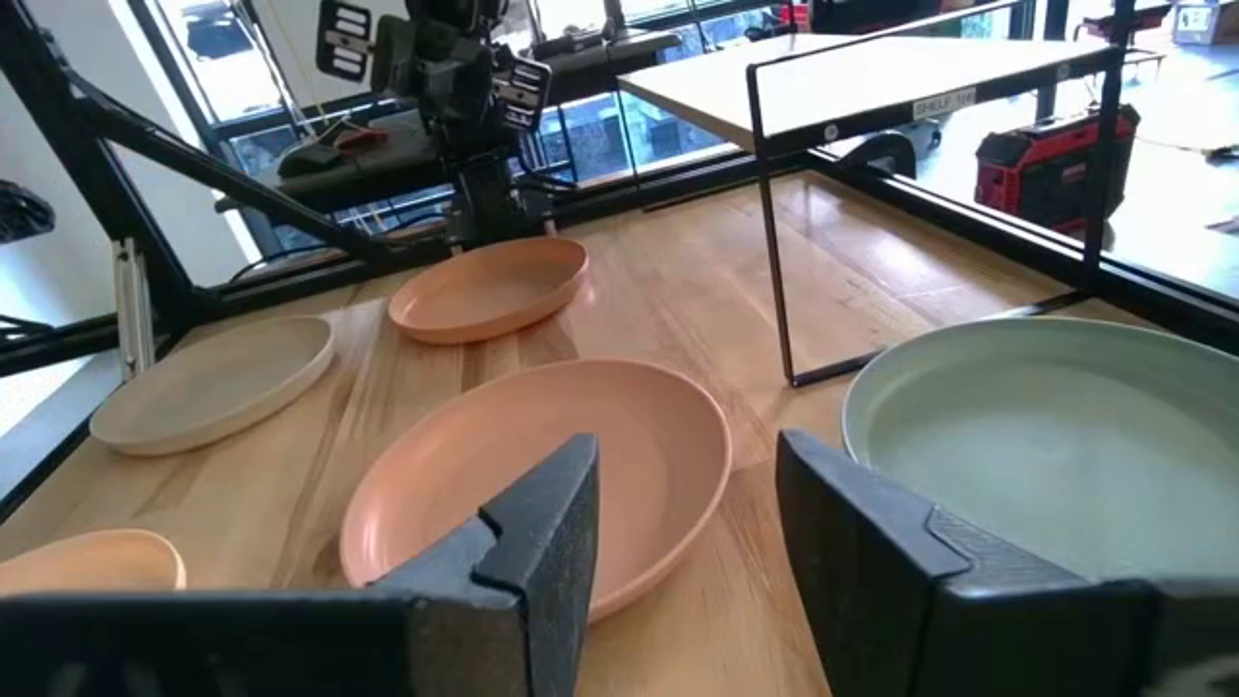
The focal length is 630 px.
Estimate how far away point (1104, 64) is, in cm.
32.7
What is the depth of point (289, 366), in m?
0.552
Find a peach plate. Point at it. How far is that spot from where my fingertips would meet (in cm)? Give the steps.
Where the fingertips would meet: pixel (693, 456), depth ~ 10.9 cm
Peach plate: pixel (479, 297), depth ~ 59.7 cm
Ahead = object depth - fingertip depth = 59.7 - 10.9 = 48.8 cm
Right of the fingertips ~ -15.6 cm
Down from the fingertips ~ -6.8 cm
Straight-line distance = sqrt(ahead**2 + right**2 + down**2) = sqrt(48.8**2 + (-15.6)**2 + (-6.8)**2) = 51.7 cm
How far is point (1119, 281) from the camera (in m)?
0.373
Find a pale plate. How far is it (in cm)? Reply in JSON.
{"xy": [235, 378], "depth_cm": 55.0}
